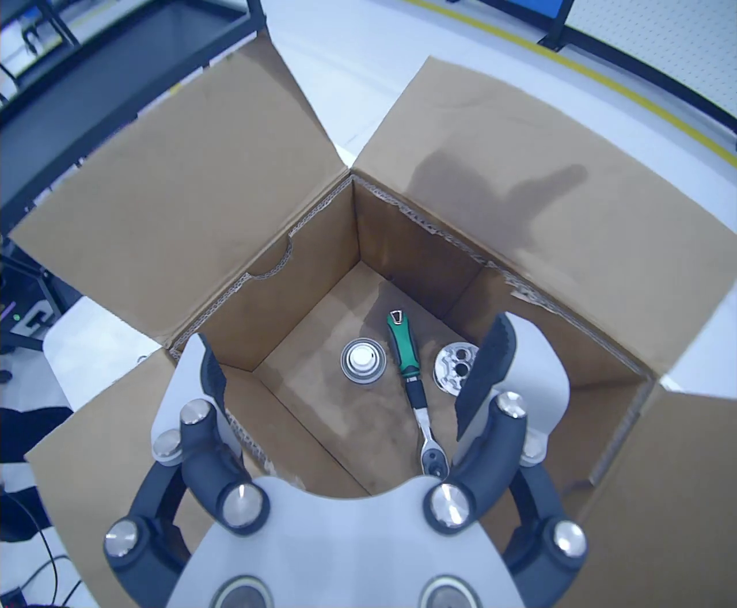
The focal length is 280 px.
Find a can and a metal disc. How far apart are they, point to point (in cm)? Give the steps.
Can: pixel (361, 360), depth ≈ 32.5 cm
Metal disc: pixel (445, 375), depth ≈ 29.3 cm
Offset in the image plane ≈ 9.0 cm
Depth offset = 32.5 − 29.3 = 3.2 cm
Distance = √(offset in the image plane² + depth offset²) = √(9.0² + 3.2²) = 9.6 cm
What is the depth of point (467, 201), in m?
0.223
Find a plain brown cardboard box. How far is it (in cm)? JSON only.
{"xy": [190, 173], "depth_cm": 19.9}
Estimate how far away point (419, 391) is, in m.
0.323
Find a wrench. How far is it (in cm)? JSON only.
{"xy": [410, 375], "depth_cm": 32.6}
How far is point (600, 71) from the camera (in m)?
1.384
